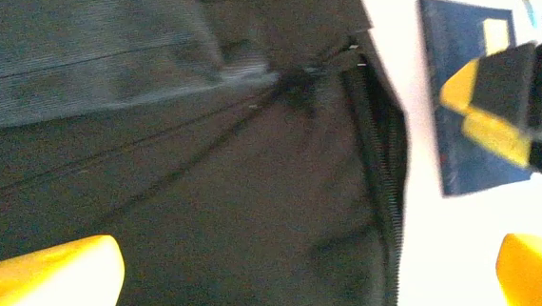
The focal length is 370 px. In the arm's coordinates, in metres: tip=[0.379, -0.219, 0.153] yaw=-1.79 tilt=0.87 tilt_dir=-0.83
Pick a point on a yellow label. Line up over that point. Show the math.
Yellow label: at (496, 34)
Where the gripper would land: (203, 228)
Offset right in the picture ≈ 0.324 m
Offset up in the picture ≈ 0.178 m
Picture right, in the arm's axes = (cos(yaw), sin(yaw)) = (cos(-1.79), sin(-1.79)) = (-0.217, -0.976)
Picture up, in the arm's axes = (-sin(yaw), cos(yaw)) = (0.976, -0.217)
Move = offset right × picture right + offset up × picture up = 0.324 × (-0.217, -0.976) + 0.178 × (0.976, -0.217) = (0.103, -0.355) m
Goal = tip + move = (0.379, -0.219) + (0.103, -0.355) = (0.482, -0.574) m
Distance to move = √(0.103² + (-0.355)²) = 0.370 m
Lined up to begin with (within 0.02 m)? 0.370 ≥ 0.02, so no
